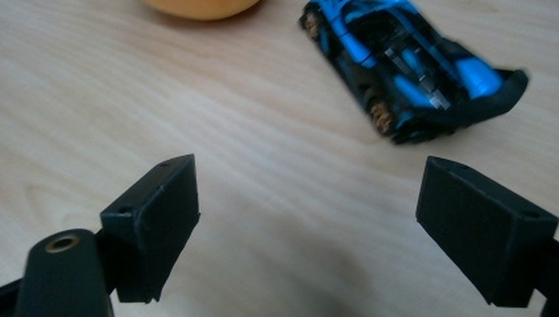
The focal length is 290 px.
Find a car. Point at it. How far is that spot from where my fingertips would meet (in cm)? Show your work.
Where the fingertips would meet: at (301, 175), depth ≈ 11.2 cm
Car: at (427, 89), depth ≈ 14.8 cm
Forward = object depth − fingertip depth = 14.8 − 11.2 = 3.6 cm
Right of the fingertips ≈ 6.8 cm
Down from the fingertips ≈ -4.2 cm
Distance = √(forward² + right² + down²) = √(3.6² + 6.8² + (-4.2)²) = 8.8 cm
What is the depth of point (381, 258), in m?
0.13
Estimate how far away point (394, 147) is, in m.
0.16
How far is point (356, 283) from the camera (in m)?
0.12
